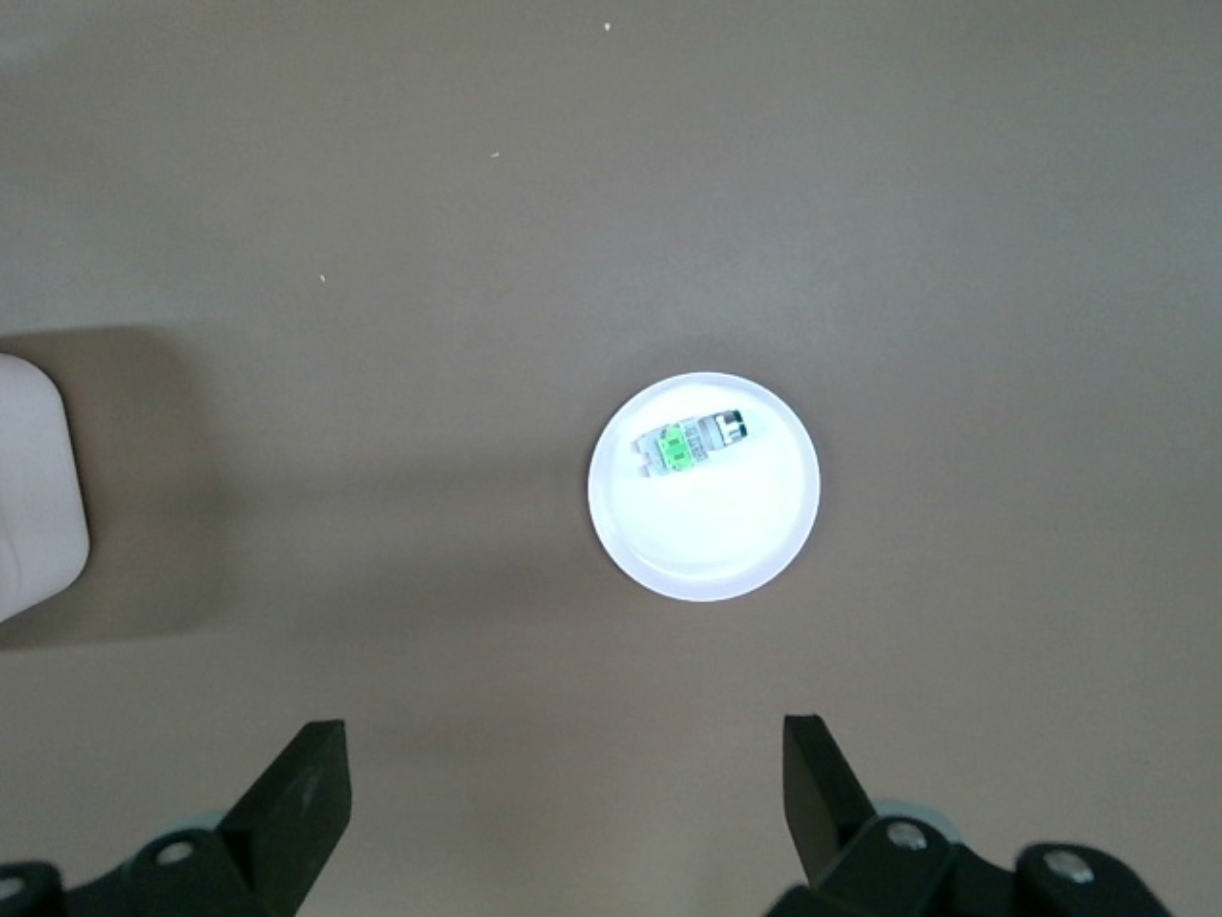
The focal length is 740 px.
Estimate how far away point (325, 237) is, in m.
0.580
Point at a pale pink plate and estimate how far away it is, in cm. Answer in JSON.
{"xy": [707, 543], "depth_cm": 61.0}
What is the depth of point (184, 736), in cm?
63.0
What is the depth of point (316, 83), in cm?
56.5
